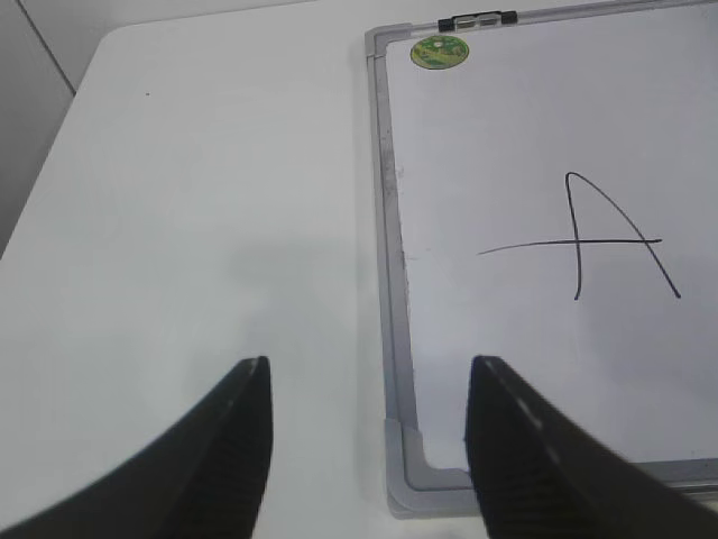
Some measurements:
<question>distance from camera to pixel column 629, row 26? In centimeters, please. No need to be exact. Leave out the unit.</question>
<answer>52</answer>
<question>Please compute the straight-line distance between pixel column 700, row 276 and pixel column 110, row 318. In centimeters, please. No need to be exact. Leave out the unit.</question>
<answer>39</answer>
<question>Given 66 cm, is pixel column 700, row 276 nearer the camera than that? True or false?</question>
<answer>True.</answer>
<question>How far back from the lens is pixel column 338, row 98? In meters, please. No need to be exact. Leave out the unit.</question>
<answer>0.51</answer>
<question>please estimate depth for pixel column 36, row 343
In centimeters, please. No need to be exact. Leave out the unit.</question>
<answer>38</answer>
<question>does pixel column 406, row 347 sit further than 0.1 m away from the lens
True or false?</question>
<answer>True.</answer>
